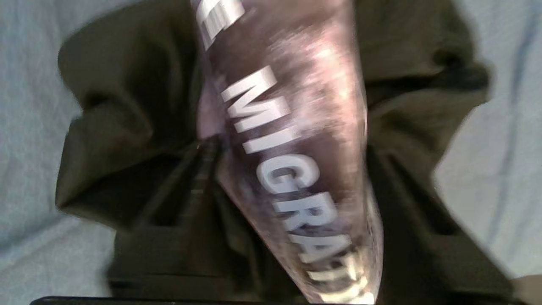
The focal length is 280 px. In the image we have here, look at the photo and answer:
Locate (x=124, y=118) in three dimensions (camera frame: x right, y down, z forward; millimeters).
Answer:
(-59, -16, 110)

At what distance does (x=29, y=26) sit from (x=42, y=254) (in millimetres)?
119

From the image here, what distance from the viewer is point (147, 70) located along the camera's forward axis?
0.375ft

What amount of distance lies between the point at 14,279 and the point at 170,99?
5.19 inches

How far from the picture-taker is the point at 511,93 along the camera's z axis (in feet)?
0.899

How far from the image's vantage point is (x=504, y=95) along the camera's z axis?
27.1cm

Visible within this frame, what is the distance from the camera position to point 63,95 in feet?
0.474

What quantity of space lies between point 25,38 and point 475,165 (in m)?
0.373

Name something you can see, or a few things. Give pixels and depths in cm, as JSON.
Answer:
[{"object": "garment", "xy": [139, 106], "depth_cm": 11.3}, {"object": "bed", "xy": [499, 152], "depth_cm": 29.2}]

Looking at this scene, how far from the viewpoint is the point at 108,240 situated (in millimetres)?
161

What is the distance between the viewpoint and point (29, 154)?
14.1cm

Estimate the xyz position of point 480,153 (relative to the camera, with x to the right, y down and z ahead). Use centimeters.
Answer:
(21.7, -0.4, 28.2)

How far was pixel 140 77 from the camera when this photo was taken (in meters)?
0.113

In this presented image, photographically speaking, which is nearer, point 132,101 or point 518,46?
point 132,101

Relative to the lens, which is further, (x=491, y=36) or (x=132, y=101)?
(x=491, y=36)

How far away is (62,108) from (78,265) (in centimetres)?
8.9

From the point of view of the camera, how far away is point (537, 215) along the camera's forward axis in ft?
1.148

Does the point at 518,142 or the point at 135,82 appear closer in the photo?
the point at 135,82
